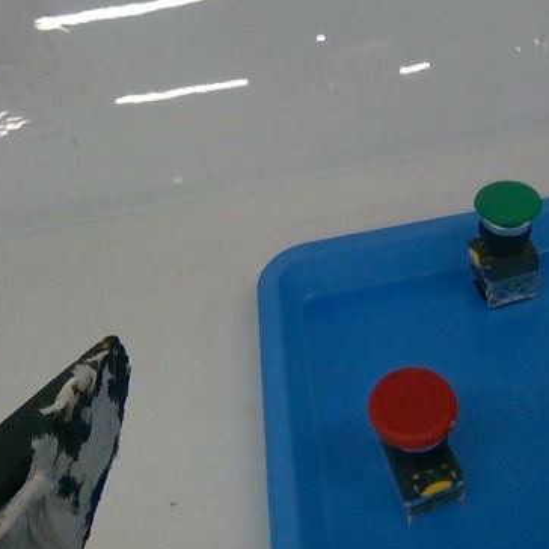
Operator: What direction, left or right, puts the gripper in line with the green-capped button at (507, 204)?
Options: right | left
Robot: right
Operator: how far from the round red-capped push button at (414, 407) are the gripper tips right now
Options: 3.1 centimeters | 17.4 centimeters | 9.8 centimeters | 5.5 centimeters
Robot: 17.4 centimeters
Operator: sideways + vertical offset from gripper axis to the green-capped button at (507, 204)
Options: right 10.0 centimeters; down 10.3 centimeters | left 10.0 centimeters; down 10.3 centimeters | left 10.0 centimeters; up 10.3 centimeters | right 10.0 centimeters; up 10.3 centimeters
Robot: right 10.0 centimeters; down 10.3 centimeters
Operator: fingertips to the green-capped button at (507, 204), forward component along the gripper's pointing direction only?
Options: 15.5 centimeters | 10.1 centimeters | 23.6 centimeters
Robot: 23.6 centimeters
